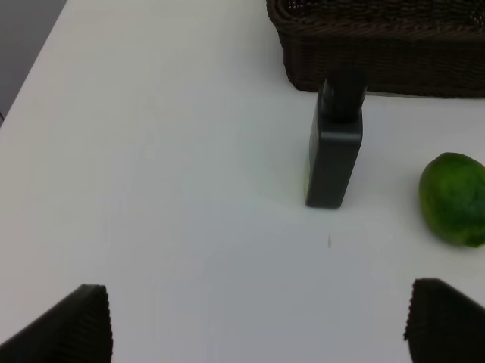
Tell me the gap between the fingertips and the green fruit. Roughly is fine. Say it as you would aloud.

three hundred eight millimetres

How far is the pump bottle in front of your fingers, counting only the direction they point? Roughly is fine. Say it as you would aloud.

two hundred thirty-six millimetres

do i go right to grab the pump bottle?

yes

